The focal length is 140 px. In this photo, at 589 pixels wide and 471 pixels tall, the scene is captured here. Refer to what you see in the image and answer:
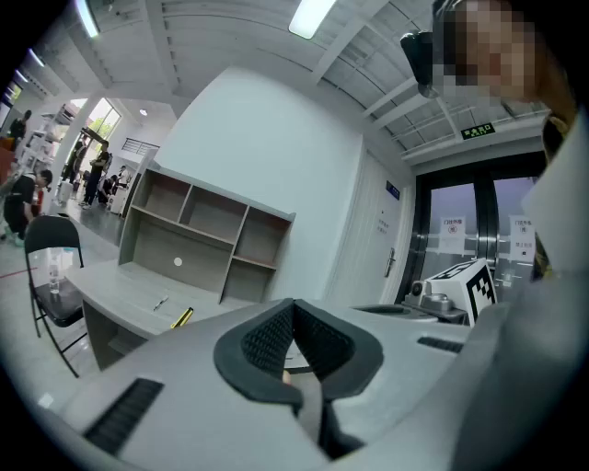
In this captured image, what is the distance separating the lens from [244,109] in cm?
76.8

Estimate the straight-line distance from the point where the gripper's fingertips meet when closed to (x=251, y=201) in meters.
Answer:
0.784

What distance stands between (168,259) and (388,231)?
1.960 m

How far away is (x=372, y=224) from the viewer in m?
1.269

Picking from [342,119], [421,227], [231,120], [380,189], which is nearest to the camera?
[231,120]

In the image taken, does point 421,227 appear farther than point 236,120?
Yes

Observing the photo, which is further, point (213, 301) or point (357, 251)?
point (357, 251)

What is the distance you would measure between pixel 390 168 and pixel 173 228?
6.990 ft

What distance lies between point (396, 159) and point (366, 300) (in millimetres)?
1768

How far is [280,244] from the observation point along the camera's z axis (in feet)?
2.821

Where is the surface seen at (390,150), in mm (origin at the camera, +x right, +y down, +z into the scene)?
(1223, -1056, 1390)

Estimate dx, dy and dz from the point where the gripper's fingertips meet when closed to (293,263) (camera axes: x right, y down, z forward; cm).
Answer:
(-1.4, 15.4, 83.4)

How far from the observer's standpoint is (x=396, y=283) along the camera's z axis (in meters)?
1.463

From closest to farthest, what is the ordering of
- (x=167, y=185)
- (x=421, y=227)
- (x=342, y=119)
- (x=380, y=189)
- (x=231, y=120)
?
1. (x=167, y=185)
2. (x=231, y=120)
3. (x=342, y=119)
4. (x=380, y=189)
5. (x=421, y=227)

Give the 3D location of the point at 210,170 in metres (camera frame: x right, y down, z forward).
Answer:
(-0.509, -0.384, 0.727)

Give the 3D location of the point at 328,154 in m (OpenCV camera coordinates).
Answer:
(0.277, -0.649, 1.022)

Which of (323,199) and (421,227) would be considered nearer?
(323,199)

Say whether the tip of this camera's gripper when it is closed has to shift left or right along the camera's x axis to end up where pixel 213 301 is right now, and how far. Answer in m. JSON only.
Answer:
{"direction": "left", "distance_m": 0.445}

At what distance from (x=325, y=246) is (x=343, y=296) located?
0.536 m

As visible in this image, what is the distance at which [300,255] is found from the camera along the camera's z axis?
0.963m

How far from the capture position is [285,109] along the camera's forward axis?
88.0 centimetres

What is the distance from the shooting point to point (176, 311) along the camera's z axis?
0.427m

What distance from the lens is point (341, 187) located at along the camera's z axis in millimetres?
1075

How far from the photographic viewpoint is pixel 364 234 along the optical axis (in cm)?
123.1

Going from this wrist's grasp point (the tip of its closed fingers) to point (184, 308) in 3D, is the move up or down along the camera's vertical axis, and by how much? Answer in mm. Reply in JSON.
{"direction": "down", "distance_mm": 279}

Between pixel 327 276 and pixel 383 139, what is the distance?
174.1 cm

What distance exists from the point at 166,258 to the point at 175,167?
0.548 m
